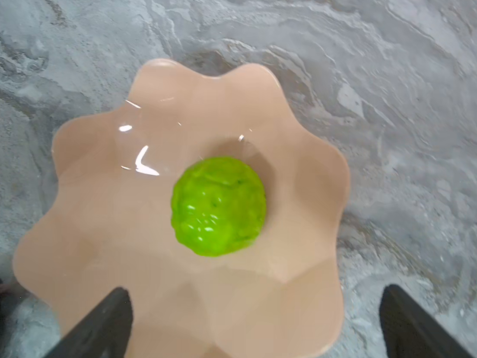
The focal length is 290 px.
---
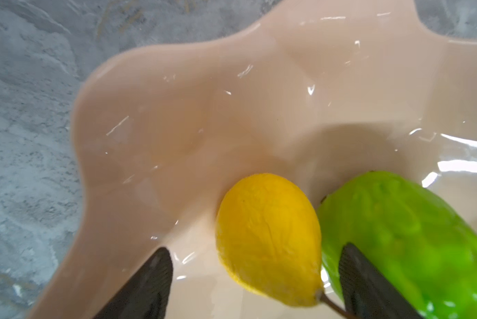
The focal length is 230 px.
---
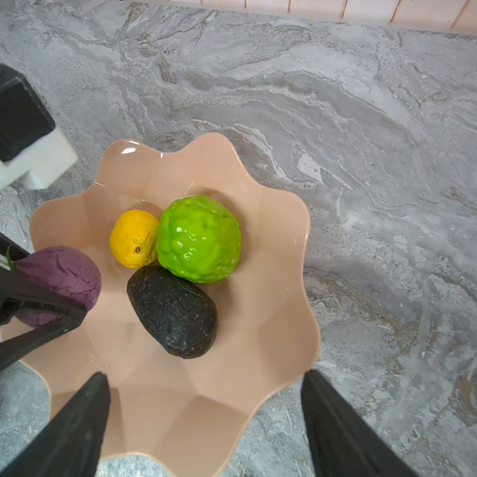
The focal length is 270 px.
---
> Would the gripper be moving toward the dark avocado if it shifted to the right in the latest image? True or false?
False
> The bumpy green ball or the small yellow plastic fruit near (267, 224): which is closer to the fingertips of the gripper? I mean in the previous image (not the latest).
The small yellow plastic fruit
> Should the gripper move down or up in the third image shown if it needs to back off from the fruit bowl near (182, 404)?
Up
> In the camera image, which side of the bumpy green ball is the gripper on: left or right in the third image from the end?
Right
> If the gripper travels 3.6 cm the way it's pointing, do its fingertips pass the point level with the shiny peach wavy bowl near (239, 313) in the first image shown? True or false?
False
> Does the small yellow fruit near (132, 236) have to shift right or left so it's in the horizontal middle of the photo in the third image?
Right
